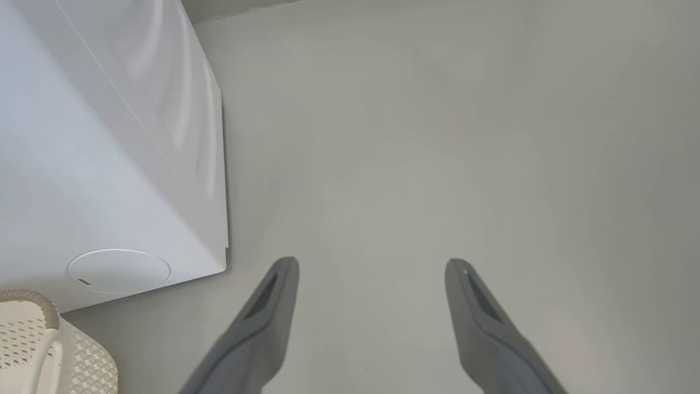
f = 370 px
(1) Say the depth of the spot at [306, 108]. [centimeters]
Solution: Around 76.2 centimeters.
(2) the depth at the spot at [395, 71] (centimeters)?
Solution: Around 80.8 centimeters.
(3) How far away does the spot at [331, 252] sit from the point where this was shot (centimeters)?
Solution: Around 54.4 centimeters.
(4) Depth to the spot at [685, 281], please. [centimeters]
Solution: Around 45.5 centimeters.
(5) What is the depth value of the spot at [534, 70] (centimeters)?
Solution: Around 76.5 centimeters.
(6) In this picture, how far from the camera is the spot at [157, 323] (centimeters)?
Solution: Around 50.1 centimeters.
